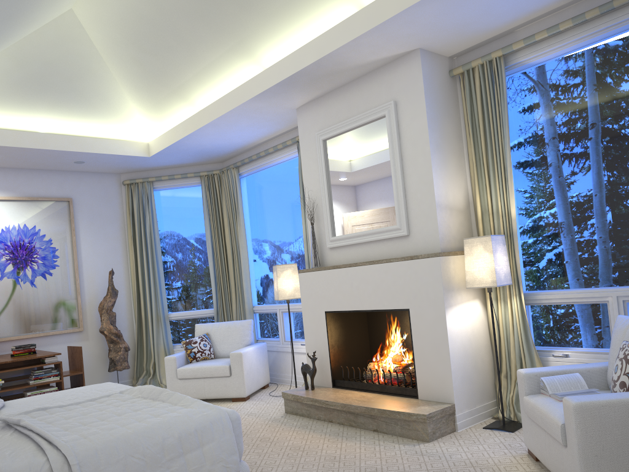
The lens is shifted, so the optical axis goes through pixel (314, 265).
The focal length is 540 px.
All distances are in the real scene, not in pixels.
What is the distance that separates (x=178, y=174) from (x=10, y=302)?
2.20 m

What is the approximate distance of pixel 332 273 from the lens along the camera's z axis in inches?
167

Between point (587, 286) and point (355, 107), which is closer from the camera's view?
point (587, 286)

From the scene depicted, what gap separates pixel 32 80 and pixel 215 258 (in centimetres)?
253

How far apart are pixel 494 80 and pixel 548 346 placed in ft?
5.76

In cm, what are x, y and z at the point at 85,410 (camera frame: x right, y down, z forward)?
(-103, 66, 246)

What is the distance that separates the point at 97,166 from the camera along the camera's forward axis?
5946 mm

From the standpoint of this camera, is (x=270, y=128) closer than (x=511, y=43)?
No

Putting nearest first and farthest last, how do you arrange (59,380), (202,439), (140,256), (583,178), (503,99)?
(202,439) → (583,178) → (503,99) → (59,380) → (140,256)

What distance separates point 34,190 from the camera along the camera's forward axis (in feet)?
18.9

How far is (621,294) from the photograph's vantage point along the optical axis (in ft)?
10.2

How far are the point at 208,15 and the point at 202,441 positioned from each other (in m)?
3.09

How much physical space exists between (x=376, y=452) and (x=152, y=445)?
1.53 metres

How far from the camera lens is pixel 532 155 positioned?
354cm

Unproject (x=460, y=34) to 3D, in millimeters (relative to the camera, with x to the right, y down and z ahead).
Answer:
(927, -1468, 3457)

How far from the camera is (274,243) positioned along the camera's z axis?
5.75 metres

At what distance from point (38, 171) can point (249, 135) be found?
2.39m

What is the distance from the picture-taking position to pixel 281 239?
18.6 feet

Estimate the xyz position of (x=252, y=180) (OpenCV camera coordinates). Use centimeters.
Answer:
(-69, -94, 601)

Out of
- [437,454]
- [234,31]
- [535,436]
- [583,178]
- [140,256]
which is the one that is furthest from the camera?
[140,256]

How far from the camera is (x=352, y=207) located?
4162 mm

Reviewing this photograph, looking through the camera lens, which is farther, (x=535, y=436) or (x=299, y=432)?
(x=299, y=432)

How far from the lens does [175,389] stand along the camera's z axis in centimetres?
511
